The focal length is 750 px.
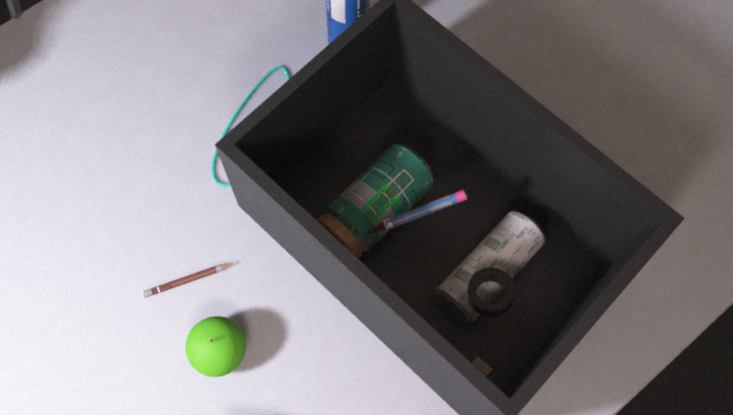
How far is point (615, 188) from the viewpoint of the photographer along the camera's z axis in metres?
0.750

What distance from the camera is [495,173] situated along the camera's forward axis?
91.8 centimetres

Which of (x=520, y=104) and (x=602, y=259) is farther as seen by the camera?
(x=602, y=259)

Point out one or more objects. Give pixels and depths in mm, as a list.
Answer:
- jar [377, 198]: 832 mm
- can [491, 253]: 828 mm
- pen [185, 279]: 858 mm

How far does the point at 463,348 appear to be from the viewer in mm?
843

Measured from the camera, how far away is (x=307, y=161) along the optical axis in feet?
3.014

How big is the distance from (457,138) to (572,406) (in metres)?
0.340

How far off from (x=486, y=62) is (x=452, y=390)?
335 millimetres

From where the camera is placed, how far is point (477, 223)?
895 millimetres

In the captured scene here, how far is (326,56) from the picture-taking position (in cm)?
77.8

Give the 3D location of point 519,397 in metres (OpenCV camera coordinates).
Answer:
(0.134, 0.167, 0.661)

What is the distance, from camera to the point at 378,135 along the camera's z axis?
933mm

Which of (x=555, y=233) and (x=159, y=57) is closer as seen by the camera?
(x=555, y=233)

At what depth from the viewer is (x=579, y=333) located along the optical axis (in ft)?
2.238

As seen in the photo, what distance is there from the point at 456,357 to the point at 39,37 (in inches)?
27.00

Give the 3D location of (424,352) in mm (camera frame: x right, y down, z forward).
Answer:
(55, 138, 717)

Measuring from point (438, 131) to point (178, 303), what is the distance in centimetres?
37.4
